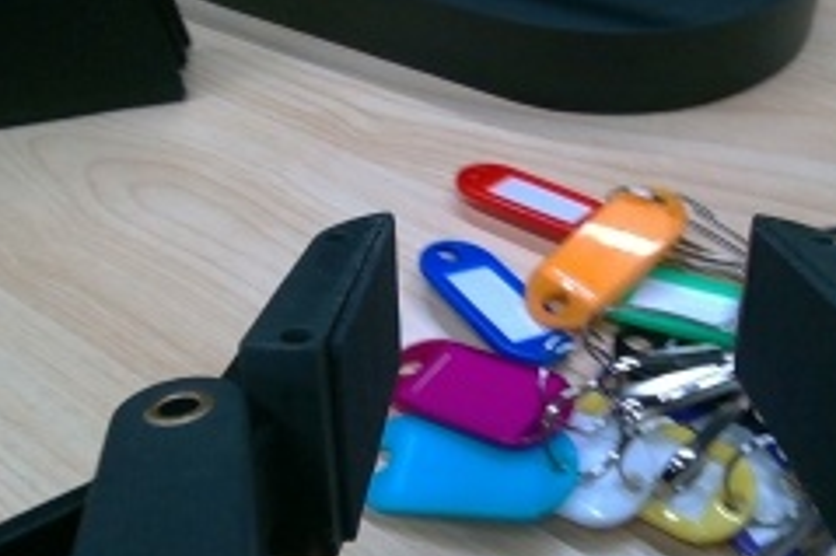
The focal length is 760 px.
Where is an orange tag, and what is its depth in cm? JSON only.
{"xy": [620, 239], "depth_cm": 18.5}
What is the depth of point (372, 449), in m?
0.087
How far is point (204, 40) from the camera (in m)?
0.288
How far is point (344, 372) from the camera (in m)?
0.075
